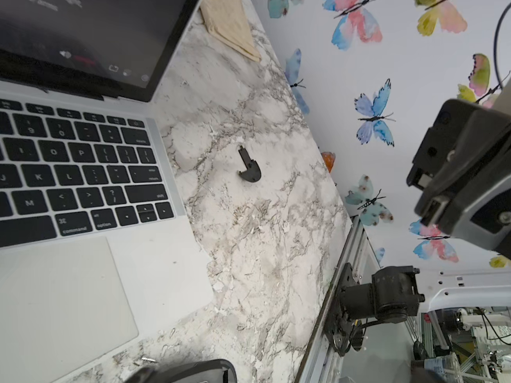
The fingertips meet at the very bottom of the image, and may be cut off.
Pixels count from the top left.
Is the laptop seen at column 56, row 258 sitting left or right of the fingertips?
The answer is left.

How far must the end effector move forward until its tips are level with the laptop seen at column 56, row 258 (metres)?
About 0.103 m along the axis.

